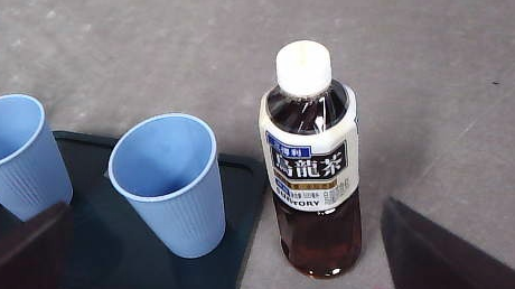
> Forward distance along the tool axis, fingertips to the bottle near (308, 113)? In cm, please. Round it. Reply in plain English.
16 cm.
> The tray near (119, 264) closer than 23 cm to the fingertips? Answer yes or no.
No.
> Operator question: is the bottle near (308, 113) on the right of the gripper? Answer yes or no.
Yes.
